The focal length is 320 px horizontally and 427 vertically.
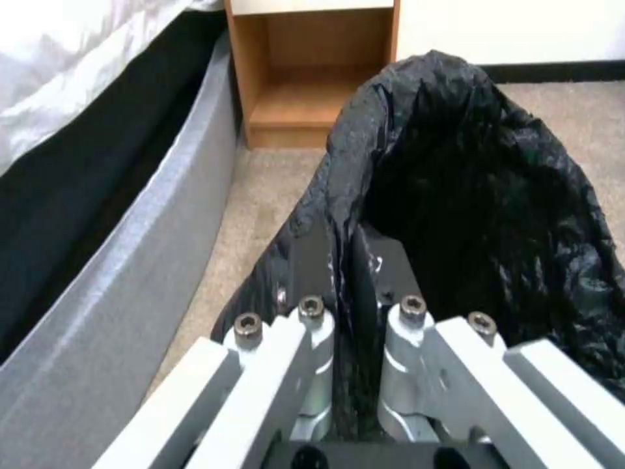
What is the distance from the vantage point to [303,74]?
1.04 m

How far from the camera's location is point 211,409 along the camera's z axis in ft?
0.24

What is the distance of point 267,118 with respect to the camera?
890 millimetres

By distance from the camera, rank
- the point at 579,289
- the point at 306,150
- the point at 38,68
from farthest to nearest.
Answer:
the point at 306,150 > the point at 38,68 > the point at 579,289

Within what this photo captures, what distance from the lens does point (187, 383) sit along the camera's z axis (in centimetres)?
7.3

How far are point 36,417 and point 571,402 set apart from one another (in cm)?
47.3

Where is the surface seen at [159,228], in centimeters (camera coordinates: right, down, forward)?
(-24.0, -0.7, 50.5)

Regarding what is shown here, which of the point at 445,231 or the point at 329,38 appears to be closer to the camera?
the point at 445,231

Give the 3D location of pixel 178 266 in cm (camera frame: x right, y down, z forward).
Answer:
(-23.5, 4.2, 56.5)

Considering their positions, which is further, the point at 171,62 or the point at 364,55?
the point at 364,55

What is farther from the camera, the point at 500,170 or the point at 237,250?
the point at 237,250

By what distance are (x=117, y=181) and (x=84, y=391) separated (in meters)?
0.22

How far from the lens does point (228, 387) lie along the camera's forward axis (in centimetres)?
8.1

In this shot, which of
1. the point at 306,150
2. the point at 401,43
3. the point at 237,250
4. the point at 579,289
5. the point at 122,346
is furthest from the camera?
the point at 401,43

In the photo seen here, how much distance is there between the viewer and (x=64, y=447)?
38.5 cm

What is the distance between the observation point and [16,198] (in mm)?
337

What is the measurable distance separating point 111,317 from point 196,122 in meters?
0.35

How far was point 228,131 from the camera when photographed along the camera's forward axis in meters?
0.81

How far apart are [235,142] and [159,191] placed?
1.203 ft

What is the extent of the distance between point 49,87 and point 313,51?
857 millimetres

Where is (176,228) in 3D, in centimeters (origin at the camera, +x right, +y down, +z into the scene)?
(-23.3, -0.7, 54.9)

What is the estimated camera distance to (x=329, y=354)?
0.304 feet

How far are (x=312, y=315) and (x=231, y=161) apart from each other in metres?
0.78
